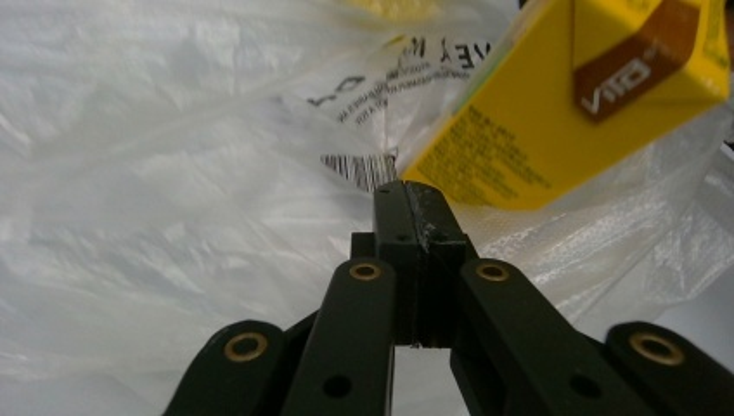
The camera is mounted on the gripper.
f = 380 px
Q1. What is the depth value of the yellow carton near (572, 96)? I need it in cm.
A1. 8.9

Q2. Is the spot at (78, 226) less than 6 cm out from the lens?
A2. nope

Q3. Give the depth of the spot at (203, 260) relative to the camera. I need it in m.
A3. 0.112

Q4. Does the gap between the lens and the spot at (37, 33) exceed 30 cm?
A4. nope

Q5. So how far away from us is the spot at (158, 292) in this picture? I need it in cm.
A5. 10.4

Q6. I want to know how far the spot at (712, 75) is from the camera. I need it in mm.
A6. 75

